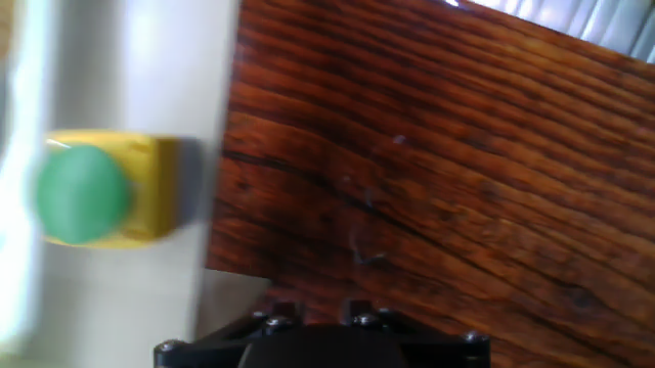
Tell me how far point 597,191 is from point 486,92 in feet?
0.545

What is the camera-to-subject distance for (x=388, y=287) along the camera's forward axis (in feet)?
1.806

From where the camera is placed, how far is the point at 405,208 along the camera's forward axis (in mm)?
538

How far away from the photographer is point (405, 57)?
20.47 inches

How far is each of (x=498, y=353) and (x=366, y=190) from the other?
0.248 meters

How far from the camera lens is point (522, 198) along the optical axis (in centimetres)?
52.7

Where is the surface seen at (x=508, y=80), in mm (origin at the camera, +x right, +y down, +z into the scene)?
(197, -111, 515)

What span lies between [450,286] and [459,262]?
1.22 inches

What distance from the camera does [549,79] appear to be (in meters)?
0.512

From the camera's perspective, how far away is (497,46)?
0.512m

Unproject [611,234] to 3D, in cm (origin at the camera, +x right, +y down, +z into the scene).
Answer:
(31.6, 6.2, 52.3)

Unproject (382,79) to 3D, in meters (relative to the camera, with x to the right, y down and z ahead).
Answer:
(0.059, -0.114, 0.524)

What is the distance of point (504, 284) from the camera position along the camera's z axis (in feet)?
1.769

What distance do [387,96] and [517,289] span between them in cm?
27.0

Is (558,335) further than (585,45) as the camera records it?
Yes

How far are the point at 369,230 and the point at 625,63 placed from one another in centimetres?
33.4

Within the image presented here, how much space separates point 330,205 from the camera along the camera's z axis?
54.4cm

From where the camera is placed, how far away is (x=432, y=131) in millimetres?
526

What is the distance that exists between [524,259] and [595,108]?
184 millimetres
